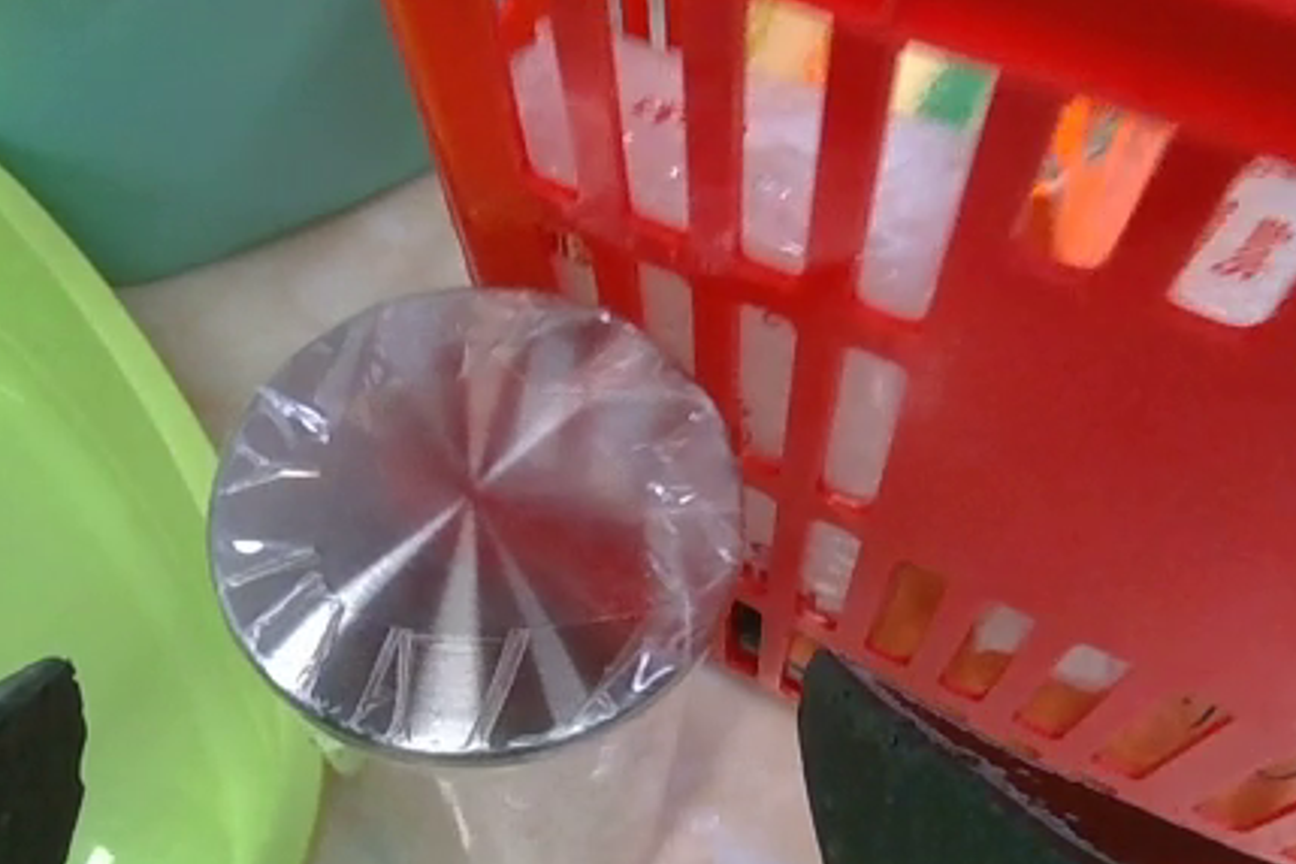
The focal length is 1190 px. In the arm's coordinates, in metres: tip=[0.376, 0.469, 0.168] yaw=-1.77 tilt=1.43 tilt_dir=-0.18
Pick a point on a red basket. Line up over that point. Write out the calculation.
Red basket: pixel (1197, 515)
Going straight down, the gripper lands at: (447, 686)
Gap right in the picture ≈ 0.090 m
Gap up in the picture ≈ 0.013 m
Picture right, in the arm's axes = (cos(yaw), sin(yaw)) = (cos(-1.77), sin(-1.77)) = (-0.198, -0.980)
Picture up, in the arm's axes = (-sin(yaw), cos(yaw)) = (0.980, -0.198)
Move = gap right · picture right + gap up · picture up = 0.090 · (-0.198, -0.980) + 0.013 · (0.980, -0.198) = (-0.005, -0.091) m
Goal = tip + move = (0.376, 0.469) + (-0.005, -0.091) = (0.371, 0.378) m
Length of the move = √((-0.005)² + (-0.091)²) = 0.091 m
Already lined up (within 0.02 m)? 0.091 ≥ 0.02, so no
